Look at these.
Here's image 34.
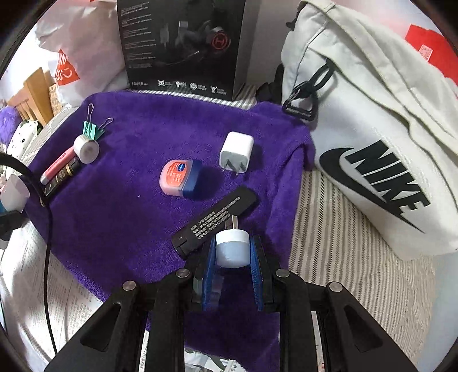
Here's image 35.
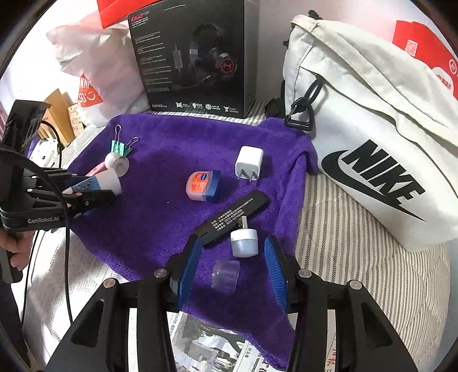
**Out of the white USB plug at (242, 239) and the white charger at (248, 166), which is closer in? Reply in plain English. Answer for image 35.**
Of the white USB plug at (242, 239) and the white charger at (248, 166), the camera is closer to the white USB plug.

